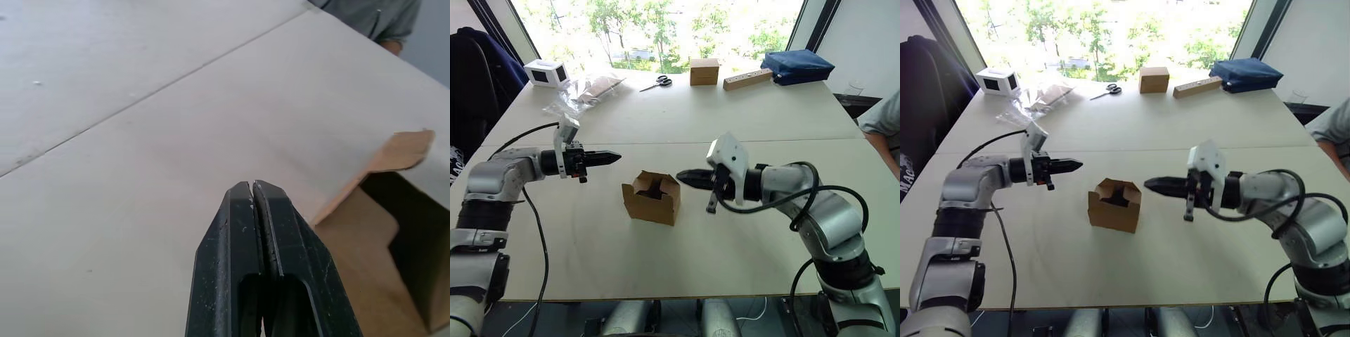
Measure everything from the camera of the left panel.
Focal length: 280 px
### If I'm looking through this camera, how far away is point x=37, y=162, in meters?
approx. 0.183 m

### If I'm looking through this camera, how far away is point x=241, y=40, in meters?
approx. 0.376 m

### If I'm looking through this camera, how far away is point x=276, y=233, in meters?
approx. 0.064 m

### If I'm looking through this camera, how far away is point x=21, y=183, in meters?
approx. 0.171 m

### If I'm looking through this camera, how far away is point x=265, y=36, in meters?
approx. 0.400 m

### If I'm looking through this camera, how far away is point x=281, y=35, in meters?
approx. 0.422 m

